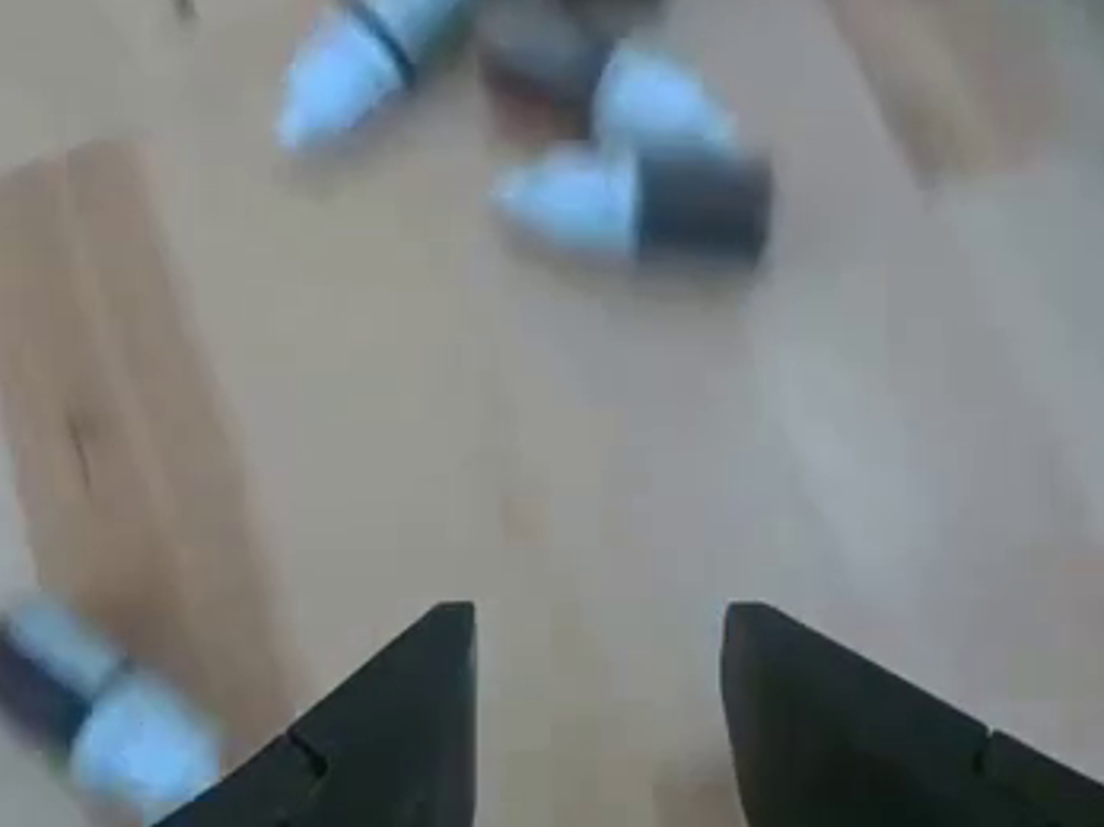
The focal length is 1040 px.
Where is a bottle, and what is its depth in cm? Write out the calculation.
Location: (383, 33)
Edge pixels: (336, 13), (408, 85)
Size in the image = sqrt((408 - 336)**2 + (85 - 13)**2) = 102 px
Physical size ~ 1.8 cm
Depth = focal length * physical size / size in the image = 1040 * 1.8 / 102 = 18.4 cm
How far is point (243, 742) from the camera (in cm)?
17.5
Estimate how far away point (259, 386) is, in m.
0.192
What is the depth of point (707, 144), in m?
0.185
